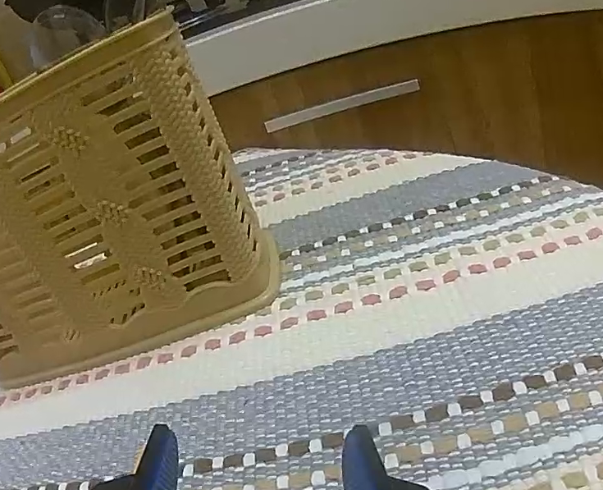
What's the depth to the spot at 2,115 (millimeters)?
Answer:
176 mm.
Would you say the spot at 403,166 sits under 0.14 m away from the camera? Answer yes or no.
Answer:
No.
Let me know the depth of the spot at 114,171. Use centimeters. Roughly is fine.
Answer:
20 cm.
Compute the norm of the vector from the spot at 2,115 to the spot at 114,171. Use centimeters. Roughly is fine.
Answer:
6 cm.
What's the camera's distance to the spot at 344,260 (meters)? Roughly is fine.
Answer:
0.26 m.
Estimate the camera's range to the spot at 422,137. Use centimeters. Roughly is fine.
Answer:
47 cm.
